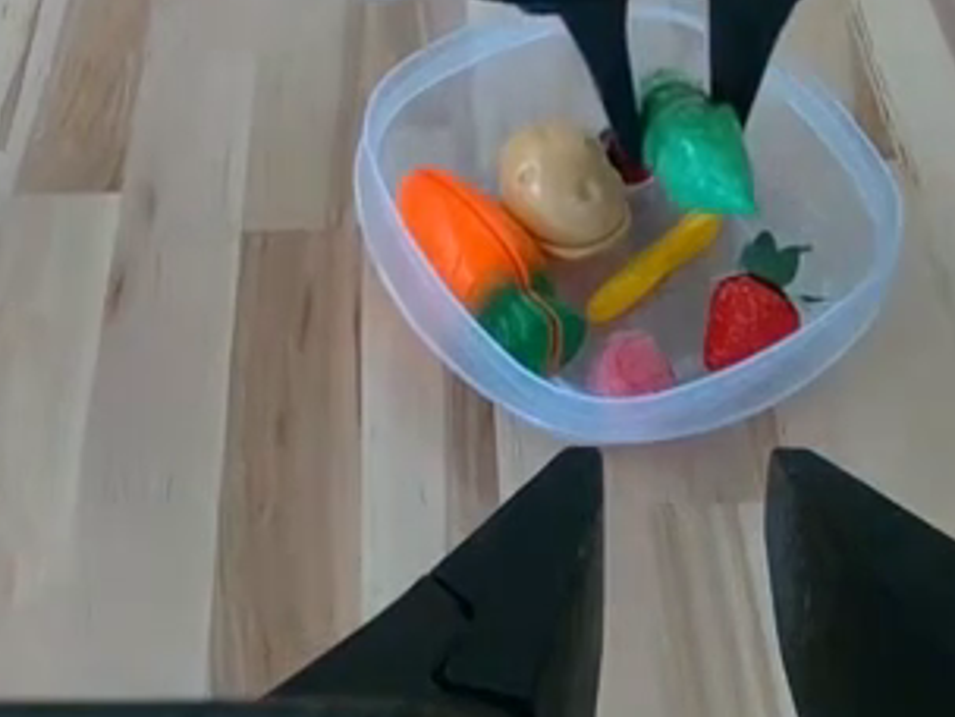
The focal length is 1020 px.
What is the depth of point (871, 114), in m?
0.452
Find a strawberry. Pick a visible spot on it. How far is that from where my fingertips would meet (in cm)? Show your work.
Where the fingertips would meet: pixel (706, 503), depth ≈ 11.0 cm
Strawberry: pixel (752, 312), depth ≈ 35.4 cm
Forward = object depth − fingertip depth = 35.4 − 11.0 = 24.4 cm
Right of the fingertips ≈ 3.9 cm
Down from the fingertips ≈ -2.3 cm
Straight-line distance = √(forward² + right² + down²) = √(24.4² + 3.9² + (-2.3)²) = 24.8 cm
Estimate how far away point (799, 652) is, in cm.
9.4
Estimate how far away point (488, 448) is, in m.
0.344
